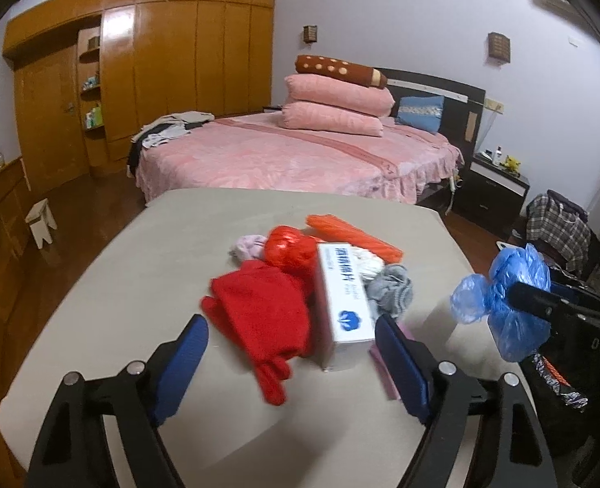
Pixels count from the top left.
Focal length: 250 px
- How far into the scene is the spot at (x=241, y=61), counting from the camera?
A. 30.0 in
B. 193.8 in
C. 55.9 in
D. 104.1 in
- D. 104.1 in
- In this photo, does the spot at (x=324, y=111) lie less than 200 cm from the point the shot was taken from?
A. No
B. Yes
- B. Yes
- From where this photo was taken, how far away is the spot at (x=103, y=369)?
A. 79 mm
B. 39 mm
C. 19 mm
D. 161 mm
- D. 161 mm
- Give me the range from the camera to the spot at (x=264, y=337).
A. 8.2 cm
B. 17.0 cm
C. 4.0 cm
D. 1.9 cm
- B. 17.0 cm
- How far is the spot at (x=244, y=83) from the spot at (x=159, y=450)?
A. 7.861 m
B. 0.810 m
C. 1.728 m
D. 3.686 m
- D. 3.686 m
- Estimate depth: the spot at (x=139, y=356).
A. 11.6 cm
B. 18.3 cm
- B. 18.3 cm
